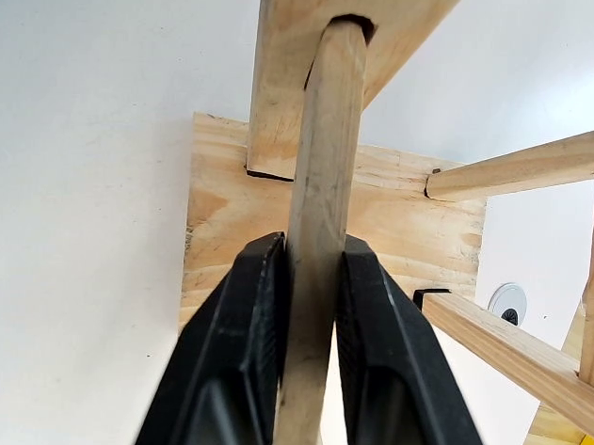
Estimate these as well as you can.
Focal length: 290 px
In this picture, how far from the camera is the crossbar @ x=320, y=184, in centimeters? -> roughly 7.7 centimeters
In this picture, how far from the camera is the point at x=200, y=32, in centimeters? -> roughly 17.4 centimeters
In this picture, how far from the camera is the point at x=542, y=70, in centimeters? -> roughly 28.0 centimeters
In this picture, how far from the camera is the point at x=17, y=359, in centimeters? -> roughly 15.8 centimeters
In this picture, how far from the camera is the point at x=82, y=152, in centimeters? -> roughly 16.0 centimeters
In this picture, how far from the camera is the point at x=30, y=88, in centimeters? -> roughly 15.1 centimeters
